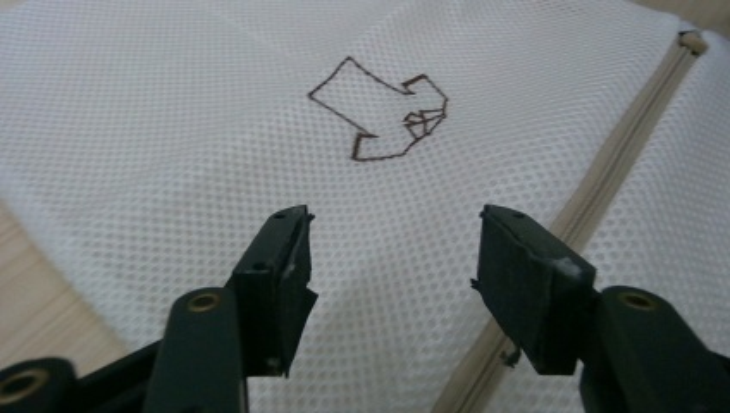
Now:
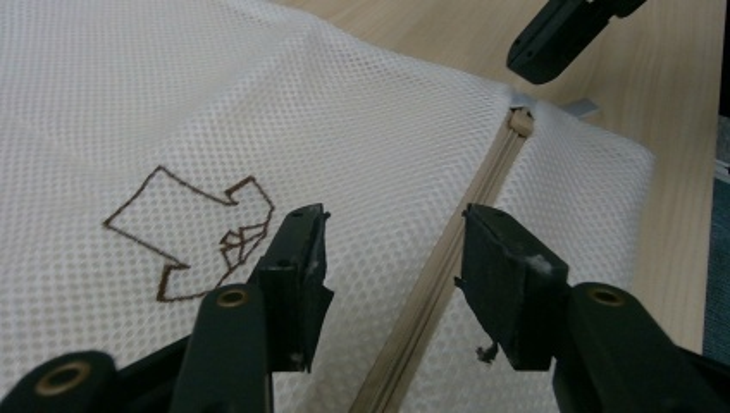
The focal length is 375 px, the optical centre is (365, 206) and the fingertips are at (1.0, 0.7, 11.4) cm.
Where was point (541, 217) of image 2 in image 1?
[704, 142]
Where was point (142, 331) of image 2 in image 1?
[340, 179]
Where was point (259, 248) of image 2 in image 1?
[442, 124]
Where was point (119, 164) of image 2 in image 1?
[313, 53]
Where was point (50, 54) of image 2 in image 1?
out of view
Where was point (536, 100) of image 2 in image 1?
[705, 28]
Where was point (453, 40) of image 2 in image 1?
out of view
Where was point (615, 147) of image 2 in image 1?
out of view
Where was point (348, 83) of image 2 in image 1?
[506, 7]
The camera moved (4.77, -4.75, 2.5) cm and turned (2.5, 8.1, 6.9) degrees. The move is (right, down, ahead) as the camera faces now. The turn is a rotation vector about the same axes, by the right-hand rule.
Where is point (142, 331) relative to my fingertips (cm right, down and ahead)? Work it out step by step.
Same point in image 1: (340, 179)
Lens distortion: small
Without the rotation = (340, 179) rotated by (-2.5, -8.1, -6.9) degrees = (284, 202)
Disparity in x = 284 − 142 = 142 px
Pixels from centre = 284 − 365 = -81 px
Depth = (focal length × move right − pixels from centre × move ahead) / disparity = (375 × 4.77 − (-81) × 2.5) / 142 = (1788.75 − (-202.5)) / 142 = 1991.25 / 142 = 14.0 cm
Right of the camera = (x − centre x) × depth / focal length = (142 − 365) × 14.0 / 375 = -8.3 cm
Down from the camera = (y − centre y) × depth / focal length = (331 − 206) × 14.0 / 375 = 4.7 cm
Offset = (right, down, depth) − fingertips = (-8.3, 4.7, 14.0) − (1.0, 0.7, 11.4) = (-9.3, 4.0, 2.6) cm
Between the fingers? no
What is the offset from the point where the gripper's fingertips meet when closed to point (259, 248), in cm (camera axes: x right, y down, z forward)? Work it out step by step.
Same point in image 1: (442, 124)
Lens distortion: small
Without the rotation = (442, 124) rotated by (-2.5, -8.1, -6.9) degrees = (379, 137)
Disparity in x = 379 − 259 = 120 px
Pixels from centre = 379 − 365 = 14 px
Depth = (focal length × move right − pixels from centre × move ahead) / disparity = (375 × 4.77 − 14 × 2.5) / 120 = (1788.75 − 35) / 120 = 1753.75 / 120 = 14.6 cm
Right of the camera = (x − centre x) × depth / focal length = (259 − 365) × 14.6 / 375 = -4.1 cm
Down from the camera = (y − centre y) × depth / focal length = (248 − 206) × 14.6 / 375 = 1.6 cm
Offset = (right, down, depth) − fingertips = (-4.1, 1.6, 14.6) − (1.0, 0.7, 11.4) = (-5.1, 0.9, 3.2) cm
Between the fingers? no
